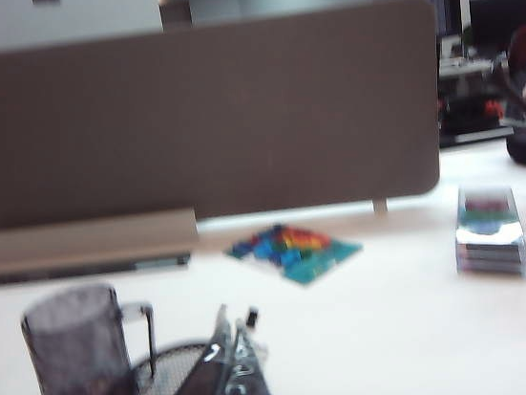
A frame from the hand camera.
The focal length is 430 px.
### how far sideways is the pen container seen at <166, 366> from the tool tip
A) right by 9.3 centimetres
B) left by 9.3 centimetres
B) left by 9.3 centimetres

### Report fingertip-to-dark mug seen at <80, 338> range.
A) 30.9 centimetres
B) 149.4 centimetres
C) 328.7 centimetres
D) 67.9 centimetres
A) 30.9 centimetres

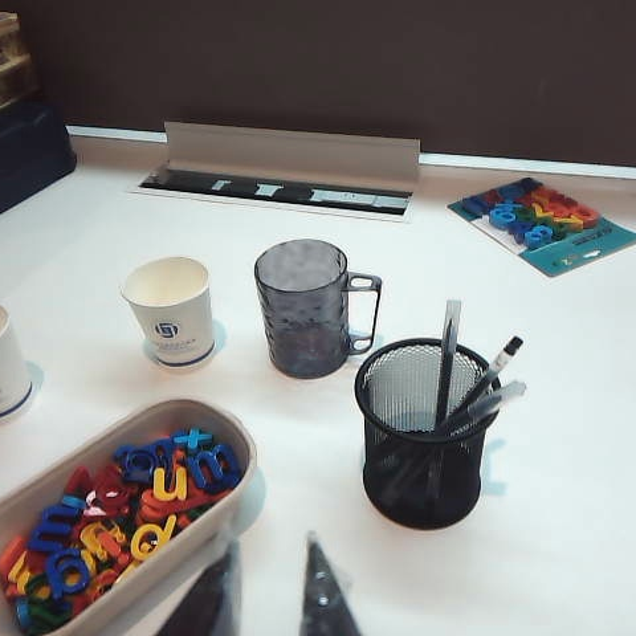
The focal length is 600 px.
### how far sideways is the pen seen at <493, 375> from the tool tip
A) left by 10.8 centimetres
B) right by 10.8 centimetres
B) right by 10.8 centimetres

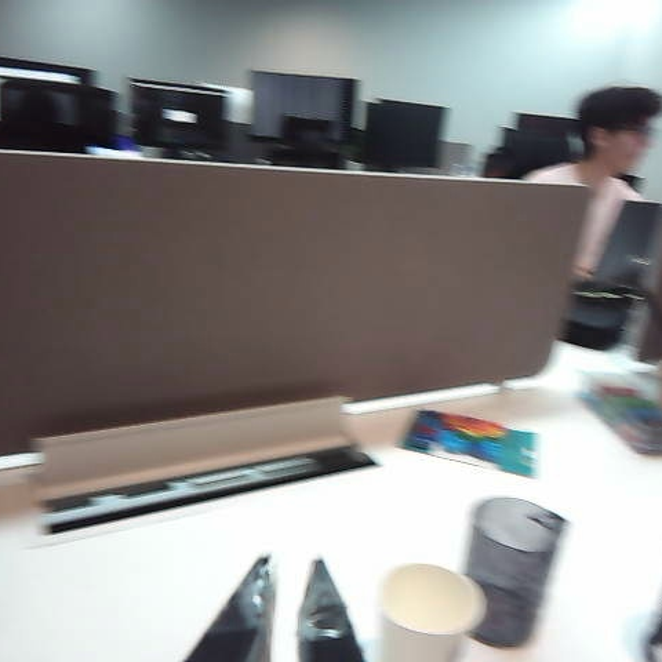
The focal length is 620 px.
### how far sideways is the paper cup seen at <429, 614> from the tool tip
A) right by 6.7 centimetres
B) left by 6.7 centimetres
A) right by 6.7 centimetres

